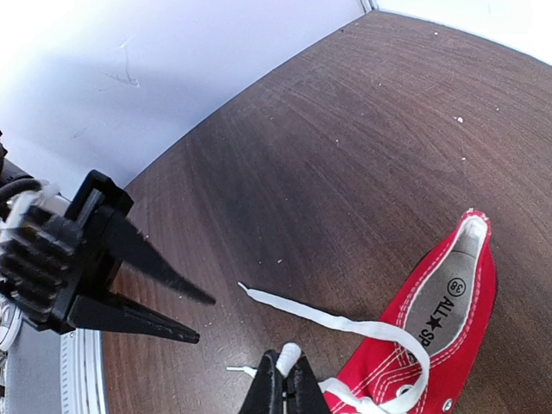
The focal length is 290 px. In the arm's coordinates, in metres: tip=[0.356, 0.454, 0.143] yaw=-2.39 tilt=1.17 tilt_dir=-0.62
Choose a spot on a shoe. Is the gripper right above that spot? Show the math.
Shoe: at (415, 358)
Going straight down, the gripper lands at: (342, 379)
Offset right in the picture ≈ 0.043 m
Offset up in the picture ≈ 0.002 m
Picture right, in the arm's axes = (cos(yaw), sin(yaw)) = (cos(-2.39), sin(-2.39)) = (-0.731, -0.683)
Picture up, in the arm's axes = (-sin(yaw), cos(yaw)) = (0.683, -0.731)
Move = offset right * picture right + offset up * picture up = 0.043 * (-0.731, -0.683) + 0.002 * (0.683, -0.731) = (-0.030, -0.031) m
Target = tip + move = (0.356, 0.454) + (-0.030, -0.031) = (0.326, 0.423) m
Length of the move = sqrt((-0.030)^2 + (-0.031)^2) = 0.043 m
Lined up (within 0.02 m)? 0.043 >= 0.02, so no
